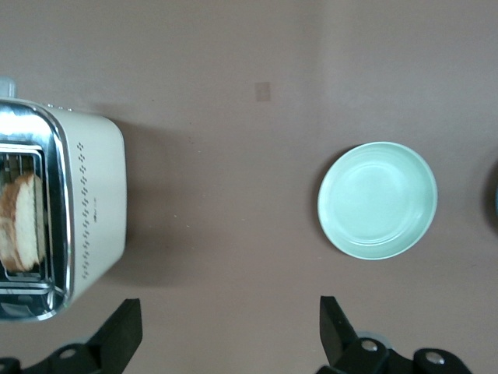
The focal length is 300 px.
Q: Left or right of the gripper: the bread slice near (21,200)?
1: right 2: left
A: 2
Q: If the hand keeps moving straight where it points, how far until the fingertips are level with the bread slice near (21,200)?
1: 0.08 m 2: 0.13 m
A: 2
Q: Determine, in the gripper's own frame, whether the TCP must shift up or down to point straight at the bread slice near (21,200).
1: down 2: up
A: 2
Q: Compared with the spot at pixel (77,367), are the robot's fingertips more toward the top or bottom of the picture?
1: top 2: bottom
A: 1
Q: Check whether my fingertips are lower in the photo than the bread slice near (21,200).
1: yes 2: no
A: 1
